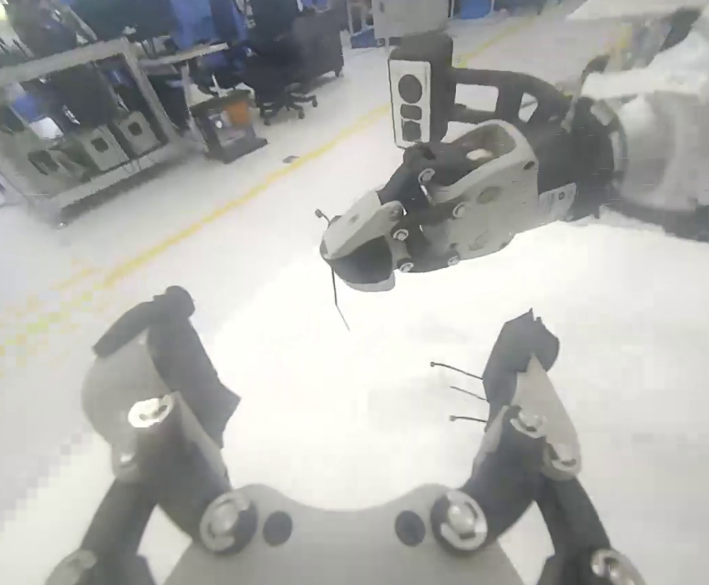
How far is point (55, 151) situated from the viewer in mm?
2355

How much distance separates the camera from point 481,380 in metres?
0.343

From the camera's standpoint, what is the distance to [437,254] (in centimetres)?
19.5

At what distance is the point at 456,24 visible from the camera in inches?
200.73

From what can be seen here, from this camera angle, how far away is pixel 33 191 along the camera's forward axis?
88.75 inches

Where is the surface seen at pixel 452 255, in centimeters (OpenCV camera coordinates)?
(6.2, -2.3, 19.7)

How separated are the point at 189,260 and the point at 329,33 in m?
3.654

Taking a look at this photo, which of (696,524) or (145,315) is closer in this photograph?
(145,315)

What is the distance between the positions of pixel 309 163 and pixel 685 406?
2.578 metres

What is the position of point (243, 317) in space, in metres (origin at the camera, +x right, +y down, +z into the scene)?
(-0.172, 0.042, 0.472)

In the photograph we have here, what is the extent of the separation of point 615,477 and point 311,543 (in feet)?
1.095

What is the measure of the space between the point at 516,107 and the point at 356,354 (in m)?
0.294

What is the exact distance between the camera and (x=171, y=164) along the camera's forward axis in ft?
9.665

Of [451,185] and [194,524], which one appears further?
[451,185]

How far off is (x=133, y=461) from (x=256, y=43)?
13.894 ft

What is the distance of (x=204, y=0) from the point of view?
10.793 ft

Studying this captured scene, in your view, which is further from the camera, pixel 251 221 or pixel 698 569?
pixel 251 221

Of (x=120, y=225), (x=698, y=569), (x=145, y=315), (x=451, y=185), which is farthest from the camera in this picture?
(x=120, y=225)

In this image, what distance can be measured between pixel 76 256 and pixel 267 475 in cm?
250.5

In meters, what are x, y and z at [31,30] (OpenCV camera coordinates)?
(-2.427, -1.956, 2.398)

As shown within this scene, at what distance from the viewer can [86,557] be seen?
0.057 metres

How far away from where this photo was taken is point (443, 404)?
1.084 feet

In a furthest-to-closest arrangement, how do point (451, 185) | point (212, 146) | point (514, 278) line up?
point (212, 146) → point (514, 278) → point (451, 185)
